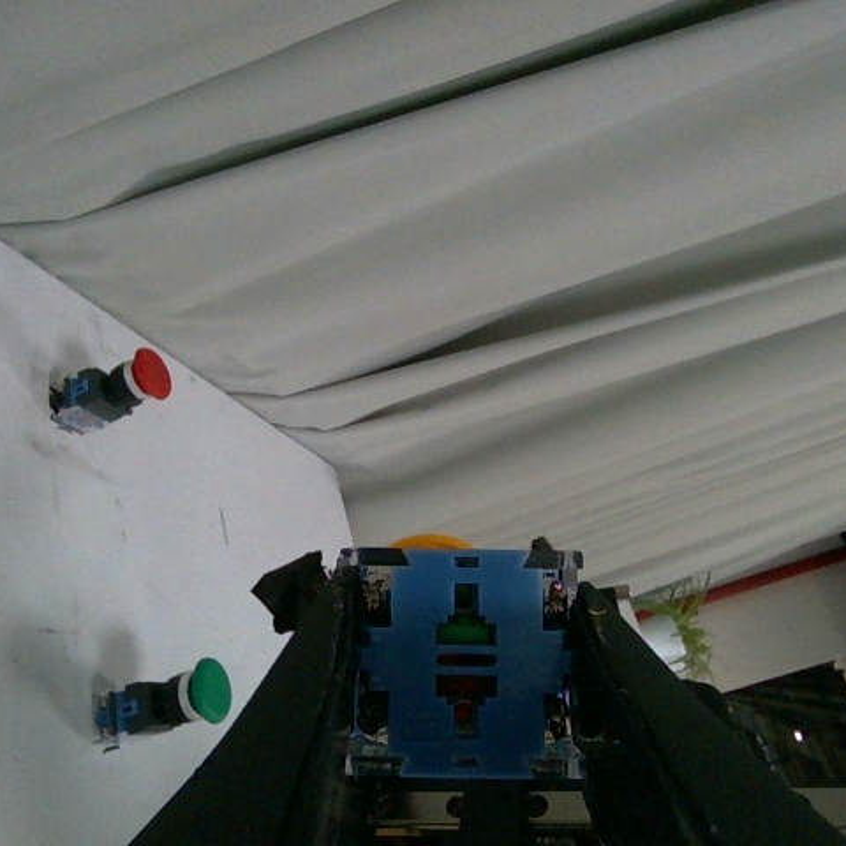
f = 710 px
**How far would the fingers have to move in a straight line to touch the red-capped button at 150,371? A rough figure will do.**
~0.41 meters

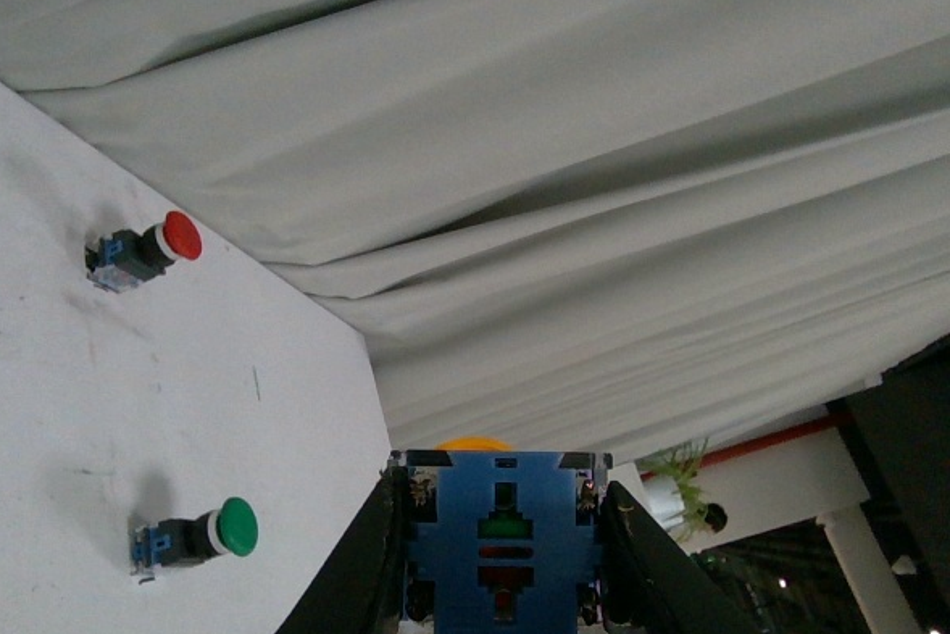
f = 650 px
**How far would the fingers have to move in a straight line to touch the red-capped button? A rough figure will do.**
~0.35 meters

